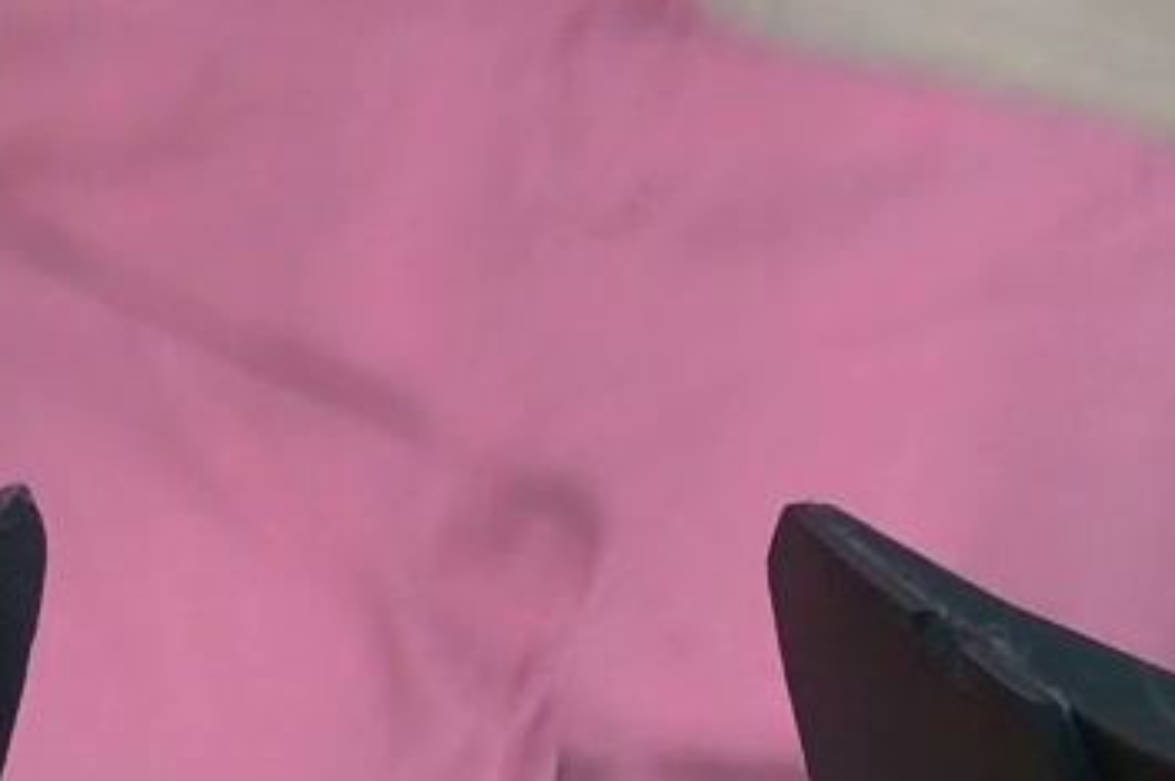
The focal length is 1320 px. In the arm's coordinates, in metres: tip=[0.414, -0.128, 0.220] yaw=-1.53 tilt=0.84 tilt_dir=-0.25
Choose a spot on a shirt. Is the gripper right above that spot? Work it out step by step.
Shirt: at (382, 225)
Where the gripper would land: (188, 369)
Gap right in the picture ≈ 0.052 m
Gap up in the picture ≈ 0.038 m
Picture right, in the arm's axes = (cos(yaw), sin(yaw)) = (cos(-1.53), sin(-1.53)) = (0.041, -0.999)
Picture up, in the arm's axes = (-sin(yaw), cos(yaw)) = (0.999, 0.041)
Move = gap right × picture right + gap up × picture up = 0.052 × (0.041, -0.999) + 0.038 × (0.999, 0.041) = (0.040, -0.050) m
Target = tip + move = (0.414, -0.128) + (0.040, -0.050) = (0.454, -0.178) m
Length of the move = √(0.040² + (-0.050)²) = 0.064 m
Lined up (within 0.02 m)? 0.064 ≥ 0.02, so no
